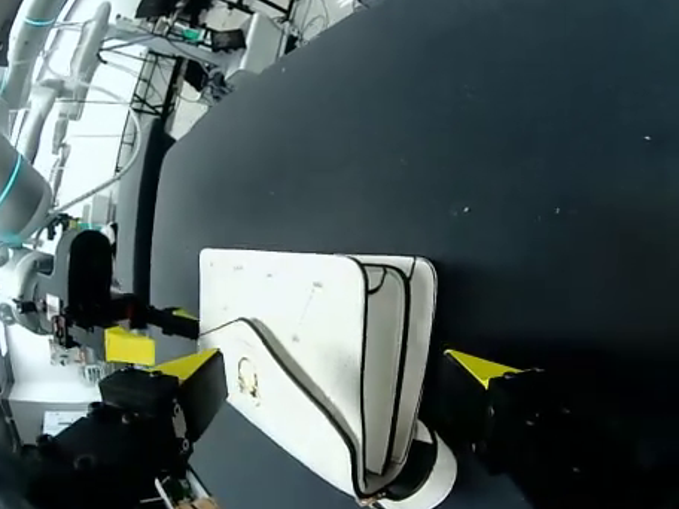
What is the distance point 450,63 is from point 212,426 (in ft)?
1.673

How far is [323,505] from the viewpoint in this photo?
220mm

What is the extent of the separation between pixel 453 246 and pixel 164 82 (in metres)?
5.707

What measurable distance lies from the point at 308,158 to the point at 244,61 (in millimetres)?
1625

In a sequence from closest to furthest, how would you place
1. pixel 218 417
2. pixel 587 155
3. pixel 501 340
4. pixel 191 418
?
pixel 191 418 → pixel 587 155 → pixel 501 340 → pixel 218 417

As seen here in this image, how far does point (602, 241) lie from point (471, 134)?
0.288 ft

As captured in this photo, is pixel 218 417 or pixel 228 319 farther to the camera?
pixel 218 417

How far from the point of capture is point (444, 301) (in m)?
0.160

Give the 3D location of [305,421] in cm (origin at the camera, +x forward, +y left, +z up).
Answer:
(14.6, 1.7, -8.7)

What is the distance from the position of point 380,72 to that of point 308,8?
205.9cm

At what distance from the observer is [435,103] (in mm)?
165

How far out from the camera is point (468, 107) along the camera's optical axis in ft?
0.491

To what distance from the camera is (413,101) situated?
0.176 m

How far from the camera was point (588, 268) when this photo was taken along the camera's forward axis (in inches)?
4.21

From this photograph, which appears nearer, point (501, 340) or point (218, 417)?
point (501, 340)

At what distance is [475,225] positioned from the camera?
149 mm

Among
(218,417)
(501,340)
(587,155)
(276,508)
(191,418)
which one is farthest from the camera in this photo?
(218,417)

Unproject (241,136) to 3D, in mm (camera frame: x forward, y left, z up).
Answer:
(341, 115, 139)

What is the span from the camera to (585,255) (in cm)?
10.8

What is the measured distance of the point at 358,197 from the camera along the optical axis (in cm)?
20.7

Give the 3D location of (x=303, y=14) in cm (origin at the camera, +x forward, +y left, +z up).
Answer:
(164.7, 23.6, 160.4)

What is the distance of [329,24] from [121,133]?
3791 millimetres

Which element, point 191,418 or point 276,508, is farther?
point 276,508
